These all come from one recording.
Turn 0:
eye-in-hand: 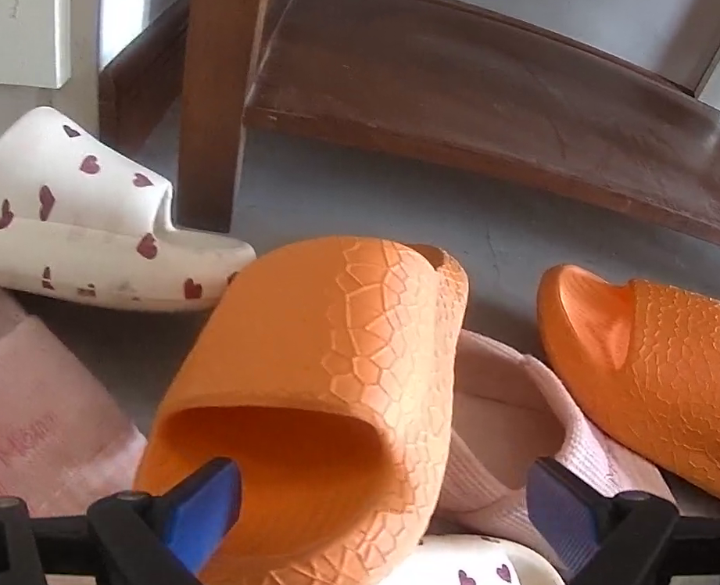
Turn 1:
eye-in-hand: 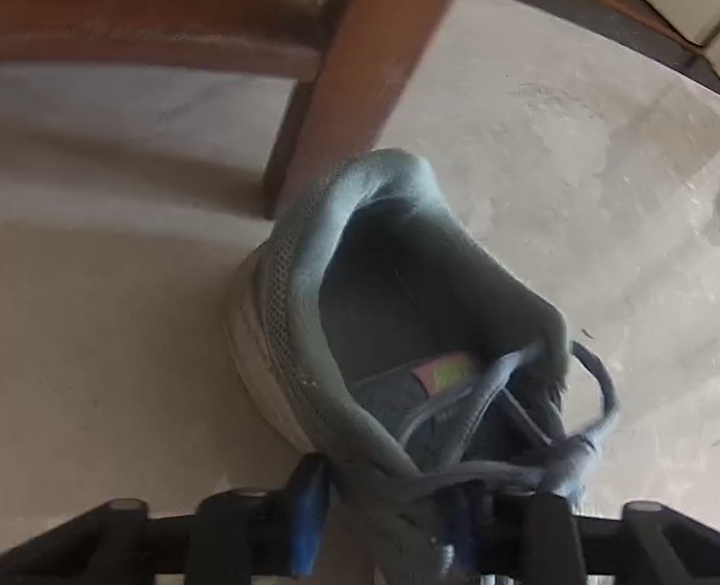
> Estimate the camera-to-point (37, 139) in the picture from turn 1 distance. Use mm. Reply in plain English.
It's 246 millimeters away.
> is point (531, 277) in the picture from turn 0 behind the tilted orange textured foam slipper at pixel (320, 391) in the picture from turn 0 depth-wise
Yes.
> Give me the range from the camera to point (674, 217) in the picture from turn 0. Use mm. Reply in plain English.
Its depth is about 352 millimeters.
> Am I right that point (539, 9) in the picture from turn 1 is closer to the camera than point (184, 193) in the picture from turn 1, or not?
No.
